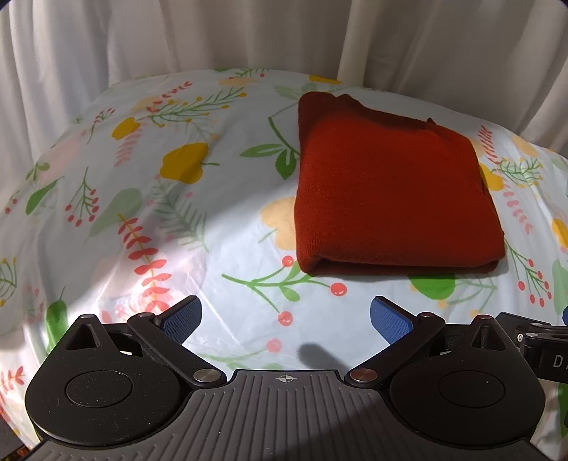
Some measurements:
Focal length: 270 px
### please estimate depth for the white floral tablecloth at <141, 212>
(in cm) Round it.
29cm

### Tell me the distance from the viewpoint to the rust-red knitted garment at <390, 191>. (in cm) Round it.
23cm

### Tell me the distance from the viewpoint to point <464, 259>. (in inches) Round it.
8in

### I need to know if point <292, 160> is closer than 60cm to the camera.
yes

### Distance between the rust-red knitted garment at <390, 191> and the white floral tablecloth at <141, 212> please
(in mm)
281mm

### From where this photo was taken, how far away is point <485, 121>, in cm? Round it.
42cm

